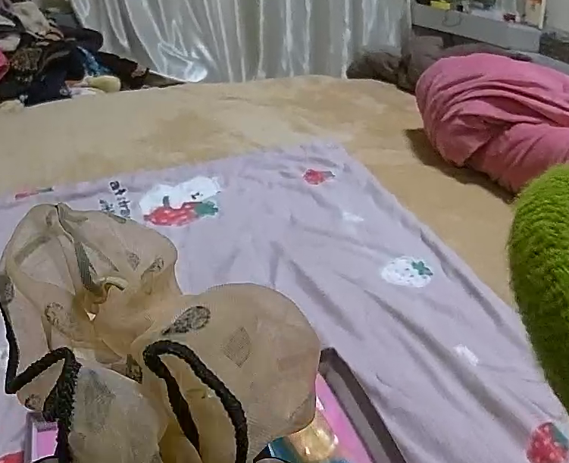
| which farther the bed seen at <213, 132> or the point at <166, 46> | point at <166, 46> |
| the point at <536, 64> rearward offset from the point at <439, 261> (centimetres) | 19.8 |
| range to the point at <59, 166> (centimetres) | 90.5 |
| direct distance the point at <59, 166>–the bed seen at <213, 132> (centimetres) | 36.4 |
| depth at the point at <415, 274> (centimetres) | 60.8 |
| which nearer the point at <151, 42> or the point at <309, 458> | point at <309, 458> |
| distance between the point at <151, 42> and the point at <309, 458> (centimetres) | 225.5 |
